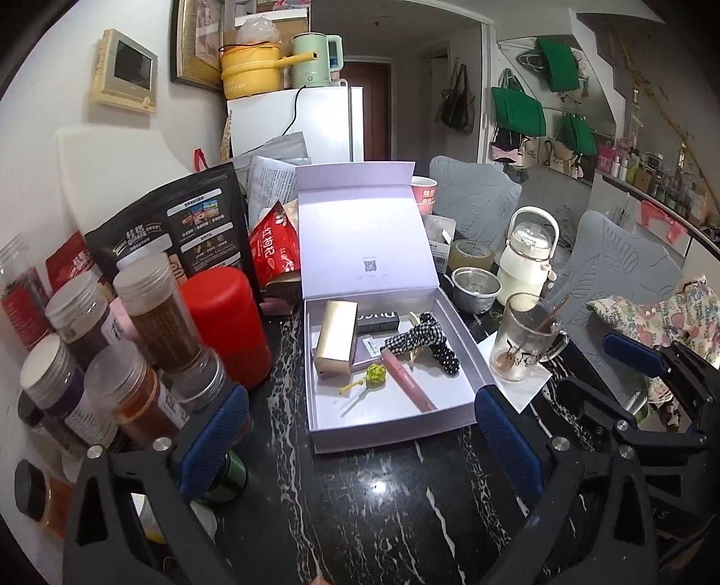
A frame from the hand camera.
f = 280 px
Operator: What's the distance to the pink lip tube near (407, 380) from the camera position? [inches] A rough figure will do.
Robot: Somewhere near 14 inches.
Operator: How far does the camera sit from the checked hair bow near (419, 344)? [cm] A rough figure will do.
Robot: 37 centimeters, roughly.
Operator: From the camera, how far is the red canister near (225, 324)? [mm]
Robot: The camera is 286 millimeters from the red canister near (225, 324).
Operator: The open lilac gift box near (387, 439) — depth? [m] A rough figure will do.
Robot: That's 0.29 meters.
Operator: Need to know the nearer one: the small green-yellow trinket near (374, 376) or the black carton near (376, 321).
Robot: the small green-yellow trinket
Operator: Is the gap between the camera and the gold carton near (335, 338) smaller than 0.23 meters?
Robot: no
